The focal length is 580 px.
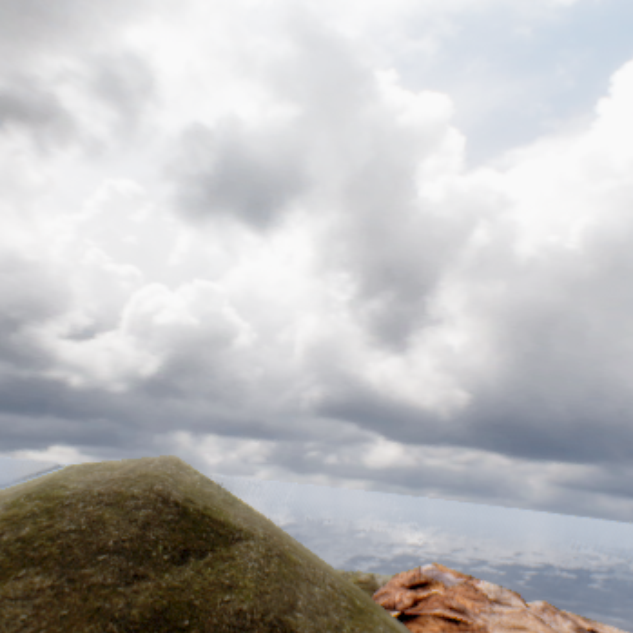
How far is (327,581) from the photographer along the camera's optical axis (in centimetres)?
1016

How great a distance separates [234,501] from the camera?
476 inches

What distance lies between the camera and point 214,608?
8175 mm

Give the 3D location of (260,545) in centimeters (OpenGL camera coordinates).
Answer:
(-104, -390, -996)

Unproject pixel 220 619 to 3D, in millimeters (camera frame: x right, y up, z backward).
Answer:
(-1383, -4168, -8029)

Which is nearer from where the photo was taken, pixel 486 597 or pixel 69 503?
pixel 69 503

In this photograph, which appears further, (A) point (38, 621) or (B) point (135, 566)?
(B) point (135, 566)

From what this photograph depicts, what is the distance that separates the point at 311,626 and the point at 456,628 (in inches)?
519

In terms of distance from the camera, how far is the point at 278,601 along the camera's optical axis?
28.7 feet

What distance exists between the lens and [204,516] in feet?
33.3

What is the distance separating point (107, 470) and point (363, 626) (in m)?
5.61

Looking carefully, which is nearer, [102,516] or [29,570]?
[29,570]

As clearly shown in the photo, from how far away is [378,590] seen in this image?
96.2ft

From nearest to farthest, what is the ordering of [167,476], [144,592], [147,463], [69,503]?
[144,592]
[69,503]
[167,476]
[147,463]

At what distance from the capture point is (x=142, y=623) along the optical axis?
7666 mm

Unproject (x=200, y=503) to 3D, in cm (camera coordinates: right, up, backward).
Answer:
(-218, -342, -1046)

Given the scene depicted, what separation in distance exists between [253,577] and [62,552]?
2932mm

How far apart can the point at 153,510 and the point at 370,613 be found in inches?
158

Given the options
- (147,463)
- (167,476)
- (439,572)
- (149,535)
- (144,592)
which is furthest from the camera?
(439,572)

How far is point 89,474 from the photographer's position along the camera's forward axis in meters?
11.3

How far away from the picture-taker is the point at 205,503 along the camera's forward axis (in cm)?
1065

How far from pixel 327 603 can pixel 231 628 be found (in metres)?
2.08

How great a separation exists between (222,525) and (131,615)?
8.38 feet
